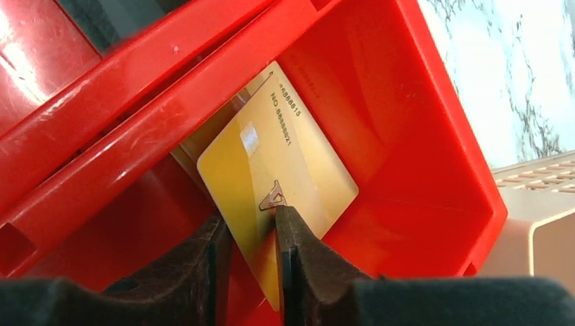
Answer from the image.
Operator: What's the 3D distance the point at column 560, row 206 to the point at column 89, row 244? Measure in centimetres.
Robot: 19.6 cm.
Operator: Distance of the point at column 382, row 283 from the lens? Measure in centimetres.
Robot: 3.4 cm.
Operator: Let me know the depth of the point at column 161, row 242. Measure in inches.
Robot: 6.0 in.
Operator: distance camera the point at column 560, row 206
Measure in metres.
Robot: 0.166 m.
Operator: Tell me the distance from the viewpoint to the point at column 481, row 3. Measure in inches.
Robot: 10.9 in.
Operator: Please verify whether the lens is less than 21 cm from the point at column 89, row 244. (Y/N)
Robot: Y.
